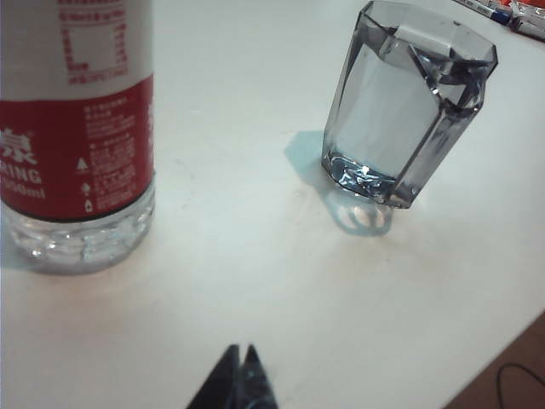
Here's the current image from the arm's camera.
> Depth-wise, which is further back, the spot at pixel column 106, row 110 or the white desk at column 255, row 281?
the white desk at column 255, row 281
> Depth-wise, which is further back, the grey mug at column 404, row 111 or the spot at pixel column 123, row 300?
the grey mug at column 404, row 111
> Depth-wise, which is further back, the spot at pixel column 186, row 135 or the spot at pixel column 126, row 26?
the spot at pixel column 186, row 135
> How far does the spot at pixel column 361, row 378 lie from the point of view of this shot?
6.8 inches
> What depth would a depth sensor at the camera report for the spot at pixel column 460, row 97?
7.4 inches
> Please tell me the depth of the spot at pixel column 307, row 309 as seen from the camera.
7.5 inches
